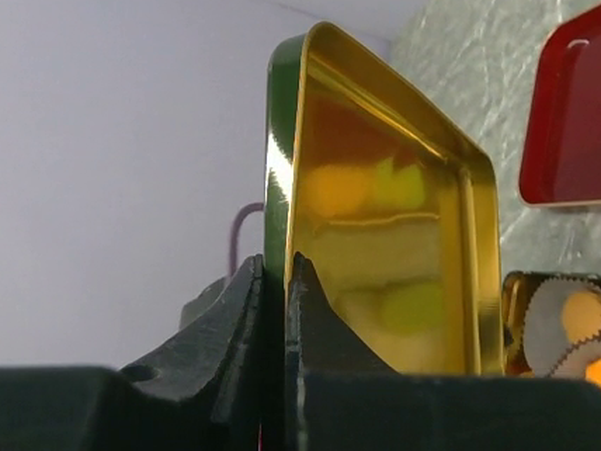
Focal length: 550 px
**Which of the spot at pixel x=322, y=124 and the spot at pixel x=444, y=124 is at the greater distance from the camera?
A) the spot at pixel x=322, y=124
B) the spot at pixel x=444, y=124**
B)

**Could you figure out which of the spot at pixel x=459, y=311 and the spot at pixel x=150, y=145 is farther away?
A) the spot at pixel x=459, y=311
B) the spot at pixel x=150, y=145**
B)

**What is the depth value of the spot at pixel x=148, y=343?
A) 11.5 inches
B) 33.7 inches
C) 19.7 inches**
B)

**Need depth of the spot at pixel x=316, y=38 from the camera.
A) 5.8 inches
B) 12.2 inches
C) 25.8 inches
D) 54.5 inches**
A)

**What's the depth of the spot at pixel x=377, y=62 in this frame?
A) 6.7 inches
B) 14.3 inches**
A)

